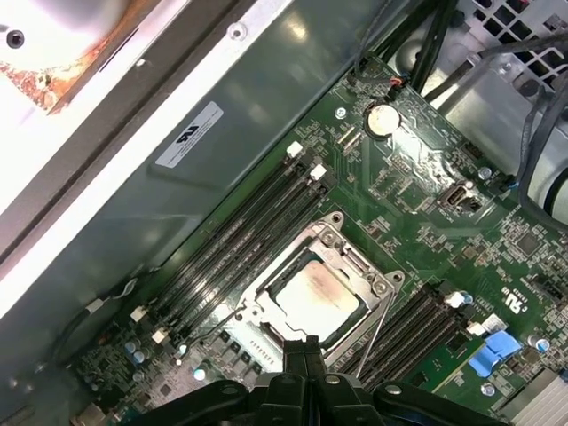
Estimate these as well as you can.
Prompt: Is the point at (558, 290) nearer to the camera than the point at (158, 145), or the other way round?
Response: The point at (158, 145).

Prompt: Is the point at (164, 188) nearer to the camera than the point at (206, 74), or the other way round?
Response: The point at (206, 74).

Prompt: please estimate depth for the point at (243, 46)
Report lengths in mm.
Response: Around 88 mm.

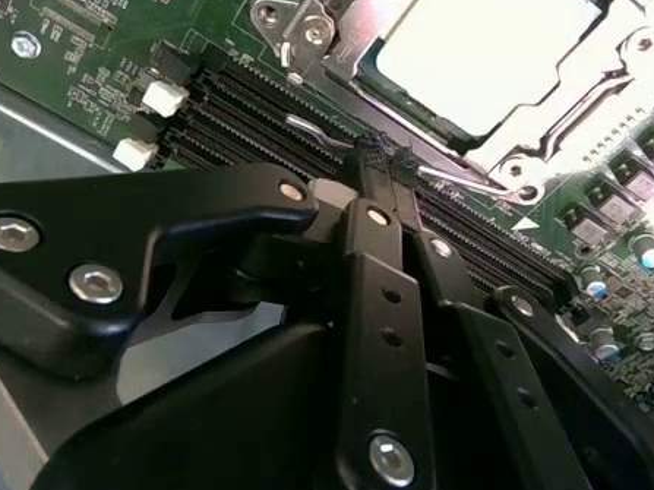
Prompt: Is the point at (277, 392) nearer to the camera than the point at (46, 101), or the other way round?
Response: The point at (277, 392).

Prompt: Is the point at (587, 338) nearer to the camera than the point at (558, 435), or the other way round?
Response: The point at (558, 435).

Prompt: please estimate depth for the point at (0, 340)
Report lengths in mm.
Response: Around 70 mm.

